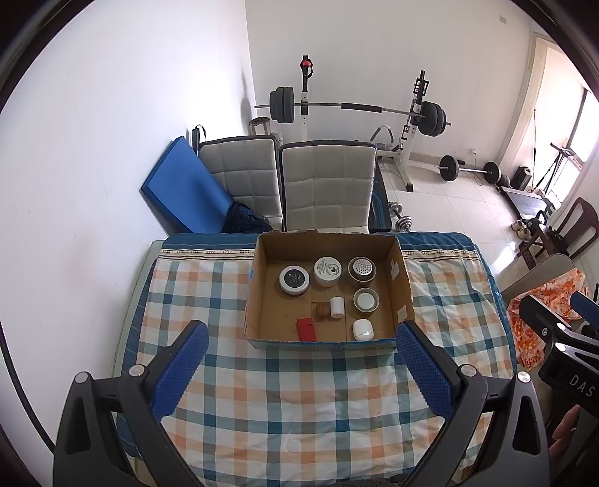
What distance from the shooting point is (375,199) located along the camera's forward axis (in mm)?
1610

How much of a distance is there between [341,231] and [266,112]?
1.552 metres

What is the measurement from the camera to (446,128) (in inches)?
71.81

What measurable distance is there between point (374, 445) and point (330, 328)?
29.4cm

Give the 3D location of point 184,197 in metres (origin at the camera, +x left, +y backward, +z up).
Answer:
(0.437, -0.776, 0.215)

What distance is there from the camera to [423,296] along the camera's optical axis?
0.536 metres

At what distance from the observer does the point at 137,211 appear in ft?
1.993

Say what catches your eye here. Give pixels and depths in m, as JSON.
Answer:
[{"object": "cardboard box", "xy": [406, 296], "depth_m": 0.450}]

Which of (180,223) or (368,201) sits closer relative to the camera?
(180,223)

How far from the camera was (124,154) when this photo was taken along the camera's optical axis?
496 mm

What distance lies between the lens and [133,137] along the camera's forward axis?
1.689ft

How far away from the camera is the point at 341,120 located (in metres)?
1.897

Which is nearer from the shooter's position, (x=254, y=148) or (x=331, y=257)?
(x=331, y=257)

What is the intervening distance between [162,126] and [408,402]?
3.714 ft

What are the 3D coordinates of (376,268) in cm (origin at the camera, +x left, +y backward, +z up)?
(-20.3, -58.7, -3.8)

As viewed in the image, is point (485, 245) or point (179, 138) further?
point (485, 245)

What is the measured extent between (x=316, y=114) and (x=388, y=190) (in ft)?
3.202

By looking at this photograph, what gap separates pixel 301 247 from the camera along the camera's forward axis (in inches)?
22.16
